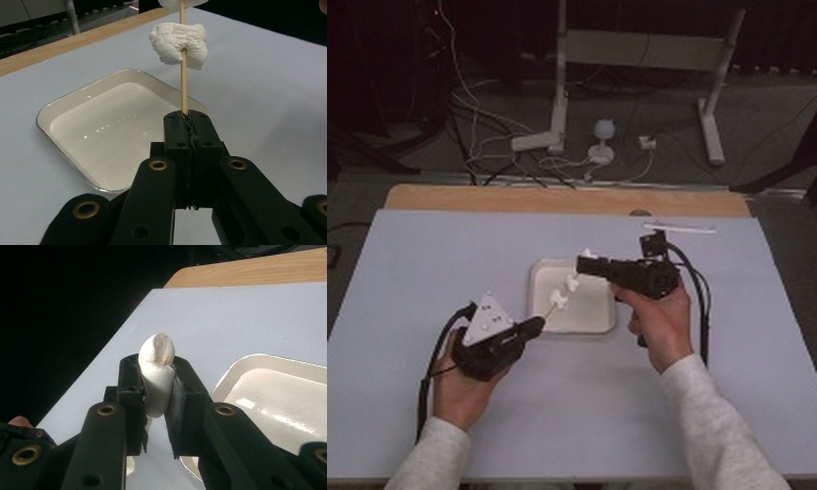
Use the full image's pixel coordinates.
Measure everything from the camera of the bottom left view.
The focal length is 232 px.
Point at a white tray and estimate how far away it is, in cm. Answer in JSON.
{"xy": [287, 394], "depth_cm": 22.9}
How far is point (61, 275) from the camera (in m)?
0.958
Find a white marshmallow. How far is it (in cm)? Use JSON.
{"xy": [157, 374], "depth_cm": 8.9}
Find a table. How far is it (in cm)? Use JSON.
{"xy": [249, 323], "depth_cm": 31.7}
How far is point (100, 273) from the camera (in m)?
1.033
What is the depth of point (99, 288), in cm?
104.4
